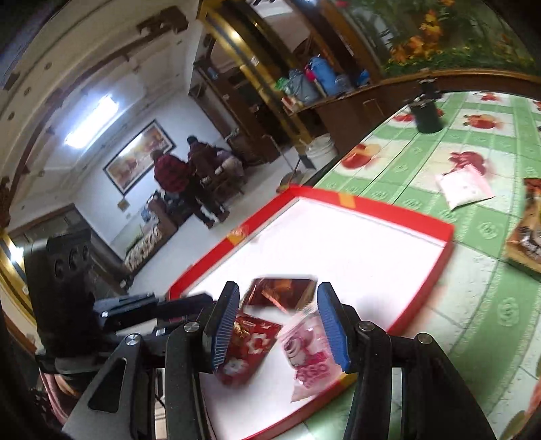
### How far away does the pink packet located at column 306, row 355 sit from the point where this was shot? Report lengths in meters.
Roughly 0.116 meters from the viewpoint.

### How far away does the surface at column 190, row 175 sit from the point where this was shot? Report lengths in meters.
Roughly 2.552 meters from the viewpoint.

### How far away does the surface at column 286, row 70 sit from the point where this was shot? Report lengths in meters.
Roughly 1.686 meters from the viewpoint.

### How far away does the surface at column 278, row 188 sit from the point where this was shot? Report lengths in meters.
Roughly 2.462 meters from the viewpoint.

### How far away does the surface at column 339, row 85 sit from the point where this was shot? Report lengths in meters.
Roughly 1.223 meters from the viewpoint.

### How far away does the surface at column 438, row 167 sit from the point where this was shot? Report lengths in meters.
Roughly 0.208 meters from the viewpoint.

